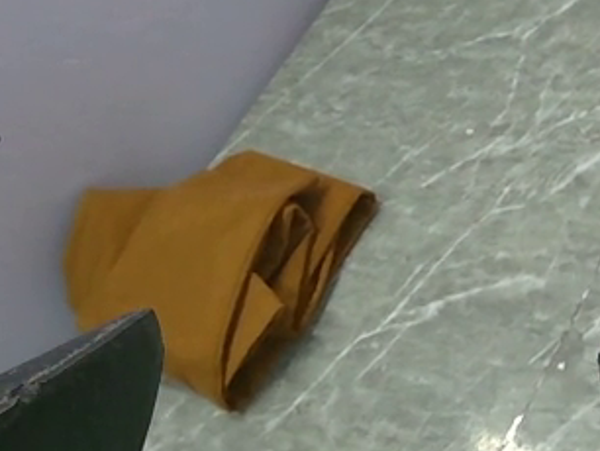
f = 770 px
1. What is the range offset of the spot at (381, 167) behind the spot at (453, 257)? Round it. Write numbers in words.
Four inches
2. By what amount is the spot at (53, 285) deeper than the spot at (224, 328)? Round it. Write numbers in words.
Nine inches
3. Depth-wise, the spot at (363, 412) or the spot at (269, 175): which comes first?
The spot at (363, 412)
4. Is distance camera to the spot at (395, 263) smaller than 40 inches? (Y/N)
Y
